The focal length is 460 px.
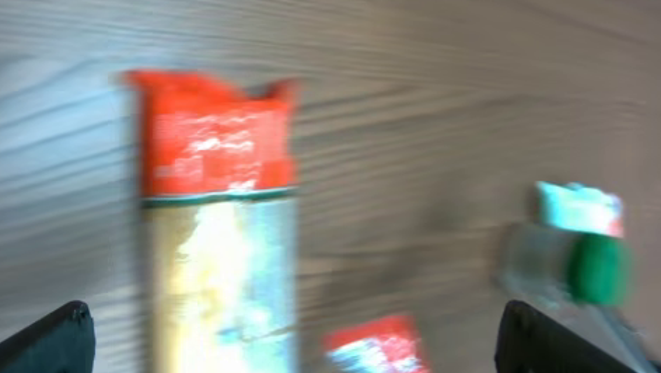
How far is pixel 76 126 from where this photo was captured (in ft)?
0.700

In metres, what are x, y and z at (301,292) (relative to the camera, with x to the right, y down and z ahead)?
(-0.020, 0.071, 0.309)

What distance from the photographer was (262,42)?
0.276 m

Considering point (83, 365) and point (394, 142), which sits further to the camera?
point (394, 142)

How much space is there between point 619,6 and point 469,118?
34.7cm

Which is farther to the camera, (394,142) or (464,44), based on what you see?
(464,44)

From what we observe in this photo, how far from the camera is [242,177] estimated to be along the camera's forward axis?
0.239 m

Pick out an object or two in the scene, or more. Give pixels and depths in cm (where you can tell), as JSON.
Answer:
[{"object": "package", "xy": [219, 234], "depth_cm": 23.5}, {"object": "red packet", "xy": [385, 362]}]

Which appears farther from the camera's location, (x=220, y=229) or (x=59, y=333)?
(x=220, y=229)

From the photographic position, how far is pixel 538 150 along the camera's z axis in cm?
48.9

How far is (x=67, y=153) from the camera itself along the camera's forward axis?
0.696 ft

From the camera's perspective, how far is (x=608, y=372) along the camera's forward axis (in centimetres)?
7.0

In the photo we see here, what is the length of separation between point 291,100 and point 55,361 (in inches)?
9.21

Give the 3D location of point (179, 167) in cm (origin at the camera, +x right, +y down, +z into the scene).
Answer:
(-7.6, -1.0, 22.4)

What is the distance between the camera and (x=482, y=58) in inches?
16.50

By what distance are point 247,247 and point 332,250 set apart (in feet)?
0.306

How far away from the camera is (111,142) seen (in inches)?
8.85

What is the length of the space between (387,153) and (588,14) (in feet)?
1.197
